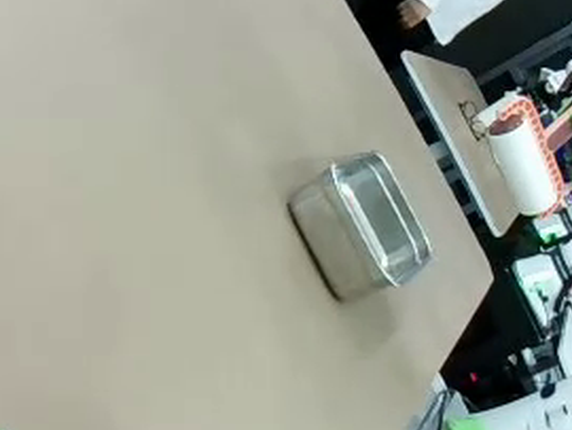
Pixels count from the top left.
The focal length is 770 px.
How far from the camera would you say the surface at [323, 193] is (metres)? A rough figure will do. 0.66m or so.
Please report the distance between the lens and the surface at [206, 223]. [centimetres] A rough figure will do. Maybe 55cm.
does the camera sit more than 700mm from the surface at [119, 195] no
